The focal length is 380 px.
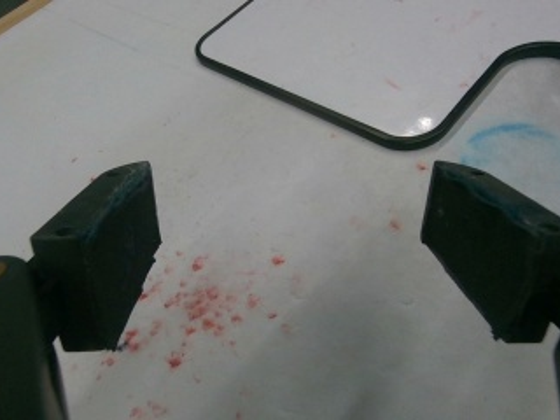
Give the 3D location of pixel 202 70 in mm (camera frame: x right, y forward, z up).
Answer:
(-46, 222, 82)

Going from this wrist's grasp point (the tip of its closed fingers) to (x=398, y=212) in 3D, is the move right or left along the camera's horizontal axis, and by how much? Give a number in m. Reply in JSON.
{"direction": "right", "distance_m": 0.042}

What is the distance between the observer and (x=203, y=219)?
0.529 ft

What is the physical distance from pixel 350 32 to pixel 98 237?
180 millimetres

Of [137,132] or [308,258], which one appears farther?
[137,132]

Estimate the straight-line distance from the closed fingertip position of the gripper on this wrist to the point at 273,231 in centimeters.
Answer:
4.5

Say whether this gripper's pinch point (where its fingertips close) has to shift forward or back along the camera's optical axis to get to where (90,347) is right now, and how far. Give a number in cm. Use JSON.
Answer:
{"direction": "back", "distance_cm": 2.8}

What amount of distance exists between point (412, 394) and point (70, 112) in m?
0.232

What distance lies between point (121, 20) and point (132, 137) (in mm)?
137

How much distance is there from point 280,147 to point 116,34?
18.3 centimetres

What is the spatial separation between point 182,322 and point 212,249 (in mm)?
30

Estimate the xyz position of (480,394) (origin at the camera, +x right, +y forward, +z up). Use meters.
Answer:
(0.056, 0.107, -0.052)

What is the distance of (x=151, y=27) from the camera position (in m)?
0.265

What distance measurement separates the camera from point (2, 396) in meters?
0.049

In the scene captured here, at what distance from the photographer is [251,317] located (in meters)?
0.133

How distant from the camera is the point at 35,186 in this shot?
0.646 ft

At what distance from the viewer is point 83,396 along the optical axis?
0.130 m

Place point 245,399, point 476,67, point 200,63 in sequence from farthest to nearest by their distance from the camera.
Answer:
point 200,63 → point 476,67 → point 245,399

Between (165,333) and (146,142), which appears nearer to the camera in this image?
(165,333)

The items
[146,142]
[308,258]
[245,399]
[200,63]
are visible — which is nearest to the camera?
[245,399]

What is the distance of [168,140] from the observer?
0.637 feet

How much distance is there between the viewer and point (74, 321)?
0.078m

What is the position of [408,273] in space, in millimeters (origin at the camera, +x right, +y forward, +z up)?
(44, 131, -22)

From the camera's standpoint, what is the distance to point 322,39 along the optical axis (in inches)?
8.16

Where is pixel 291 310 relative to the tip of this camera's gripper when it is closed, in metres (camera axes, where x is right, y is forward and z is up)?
(0.002, 0.024, -0.039)

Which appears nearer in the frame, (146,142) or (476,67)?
(476,67)

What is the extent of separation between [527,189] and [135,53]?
23.7 cm
